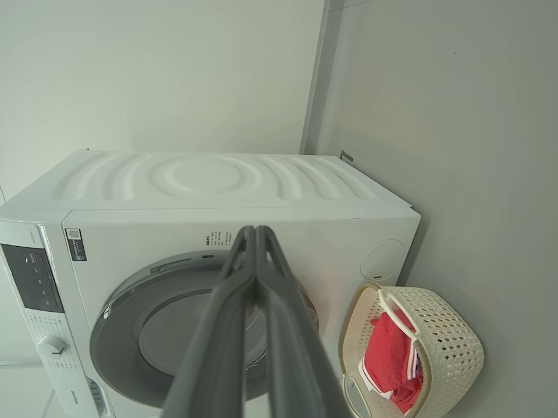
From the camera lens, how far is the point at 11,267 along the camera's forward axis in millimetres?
448

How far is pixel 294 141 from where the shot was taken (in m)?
1.127

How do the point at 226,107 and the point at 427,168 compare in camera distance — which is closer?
the point at 427,168

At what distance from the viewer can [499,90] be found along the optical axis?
49.4 centimetres

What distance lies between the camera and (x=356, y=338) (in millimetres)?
656

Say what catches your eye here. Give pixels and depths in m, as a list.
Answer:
- machine (199, 186): 0.660 m

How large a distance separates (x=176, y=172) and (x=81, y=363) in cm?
50.4

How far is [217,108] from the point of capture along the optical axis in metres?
1.006

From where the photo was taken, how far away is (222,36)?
91.9 cm

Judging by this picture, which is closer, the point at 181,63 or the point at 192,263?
the point at 192,263

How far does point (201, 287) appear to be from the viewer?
0.524 meters

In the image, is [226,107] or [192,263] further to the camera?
[226,107]

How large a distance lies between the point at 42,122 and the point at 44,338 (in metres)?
0.715

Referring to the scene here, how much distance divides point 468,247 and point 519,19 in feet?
1.172

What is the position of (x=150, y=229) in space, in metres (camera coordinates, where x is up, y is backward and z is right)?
(-0.034, -0.478, -0.225)

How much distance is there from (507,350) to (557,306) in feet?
0.348

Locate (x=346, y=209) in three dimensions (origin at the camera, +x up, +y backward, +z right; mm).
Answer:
(-1, -592, 133)

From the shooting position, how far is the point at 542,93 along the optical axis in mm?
442
